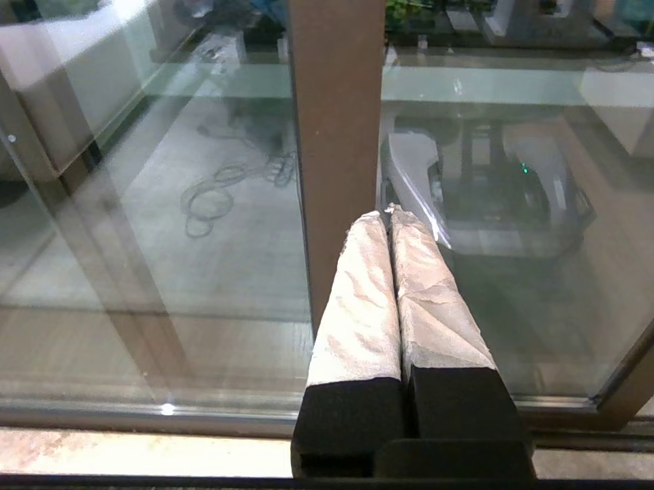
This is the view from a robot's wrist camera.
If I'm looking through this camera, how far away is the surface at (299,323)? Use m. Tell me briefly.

Close to 0.775 m.

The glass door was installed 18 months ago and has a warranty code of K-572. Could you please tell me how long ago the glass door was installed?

The glass door was installed 18 months ago.

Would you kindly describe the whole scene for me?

A gripper with two fingers points towards glass panels set in a brown frame. Through the glass and in its reflections, you can see a pale floor, a coiled cord on the left and a light-coloured machine-like shape with a small green light on the right. A strip of pale, stone-like surface runs along the bottom of the frame.

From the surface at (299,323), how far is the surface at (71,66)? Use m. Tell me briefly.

Around 0.496 m.

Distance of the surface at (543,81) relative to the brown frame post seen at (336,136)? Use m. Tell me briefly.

Just about 0.228 m.

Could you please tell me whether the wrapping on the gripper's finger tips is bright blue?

No, it's a pale, whitish colour.

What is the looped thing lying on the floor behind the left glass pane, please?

A coiled cable or cord.

